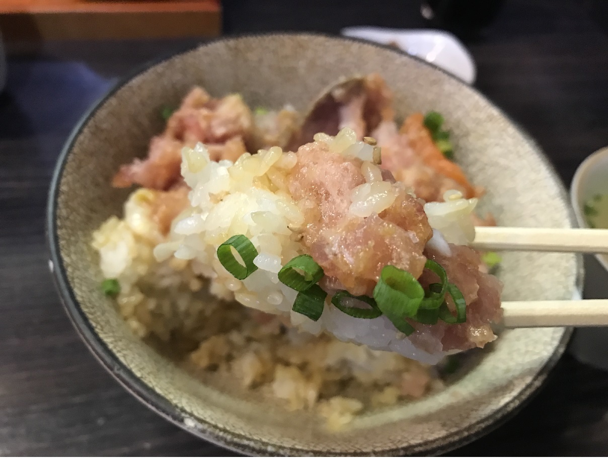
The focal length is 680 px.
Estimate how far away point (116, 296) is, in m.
0.19
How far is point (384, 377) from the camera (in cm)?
19.4
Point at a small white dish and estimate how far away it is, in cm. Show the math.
Location: (424, 47)
Edge pixels: (343, 29), (474, 63)
Span in the image = sqrt((474 - 343)^2 + (63 - 29)^2) = 135 px
Physical span: about 5.9 cm
Distance from the camera = focal length * physical span / span in the image = 680 * 5.9 / 135 = 29.7 cm
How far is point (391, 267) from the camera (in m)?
0.14
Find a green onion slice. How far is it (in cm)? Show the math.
Location: (398, 297)
Edge pixels: (390, 264), (408, 334)
Span in the image = sqrt((408 - 390)^2 + (334 - 264)^2) = 72 px
Physical span: about 1.5 cm
Distance from the camera = focal length * physical span / span in the image = 680 * 1.5 / 72 = 14.2 cm
